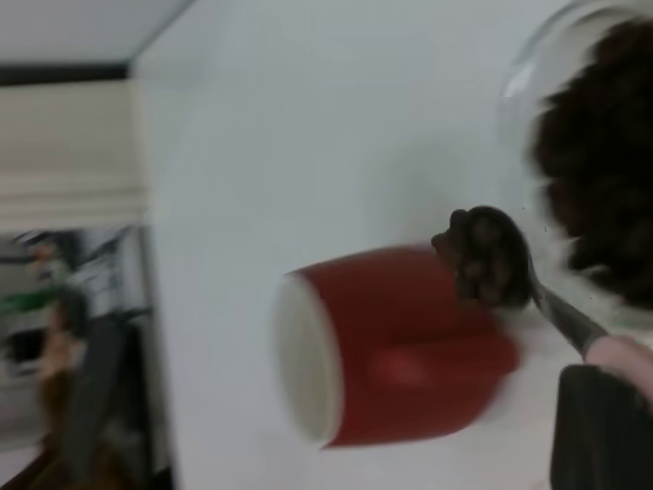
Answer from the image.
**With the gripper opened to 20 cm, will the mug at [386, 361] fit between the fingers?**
yes

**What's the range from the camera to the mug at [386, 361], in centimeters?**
33.8

